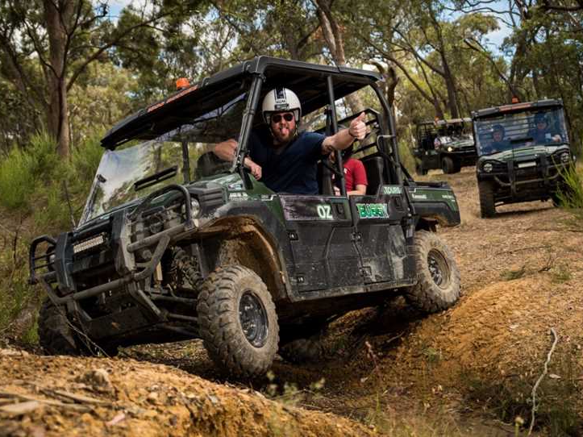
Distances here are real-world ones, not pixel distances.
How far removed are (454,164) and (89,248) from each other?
842 inches

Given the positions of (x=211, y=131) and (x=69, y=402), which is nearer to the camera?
(x=69, y=402)

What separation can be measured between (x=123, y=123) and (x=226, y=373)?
243 cm

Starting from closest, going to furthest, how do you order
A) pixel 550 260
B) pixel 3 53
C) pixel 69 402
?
pixel 69 402 < pixel 550 260 < pixel 3 53

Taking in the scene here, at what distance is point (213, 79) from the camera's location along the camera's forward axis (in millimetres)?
5695

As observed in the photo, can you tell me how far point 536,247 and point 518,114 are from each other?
21.7 feet

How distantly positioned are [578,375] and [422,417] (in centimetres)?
138

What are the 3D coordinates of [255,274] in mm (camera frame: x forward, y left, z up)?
(5153, 238, -367)

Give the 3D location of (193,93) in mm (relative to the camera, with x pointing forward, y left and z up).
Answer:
(5837, 731, 926)

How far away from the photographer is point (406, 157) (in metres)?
28.8

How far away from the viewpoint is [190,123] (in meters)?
6.02

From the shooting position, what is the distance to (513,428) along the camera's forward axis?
223 inches

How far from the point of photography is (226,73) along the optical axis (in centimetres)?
569

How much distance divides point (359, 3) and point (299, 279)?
21192mm

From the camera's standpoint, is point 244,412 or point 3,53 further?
point 3,53

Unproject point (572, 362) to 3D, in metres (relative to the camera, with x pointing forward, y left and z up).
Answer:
(5.97, -2.12, -1.09)

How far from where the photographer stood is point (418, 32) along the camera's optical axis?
37657 millimetres

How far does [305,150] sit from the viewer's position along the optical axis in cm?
616

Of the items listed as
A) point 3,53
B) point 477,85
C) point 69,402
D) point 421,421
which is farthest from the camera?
point 477,85

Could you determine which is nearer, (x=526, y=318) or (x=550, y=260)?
(x=526, y=318)

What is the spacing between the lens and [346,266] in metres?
6.00

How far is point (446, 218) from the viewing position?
7.98m

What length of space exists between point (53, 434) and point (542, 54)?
30540mm
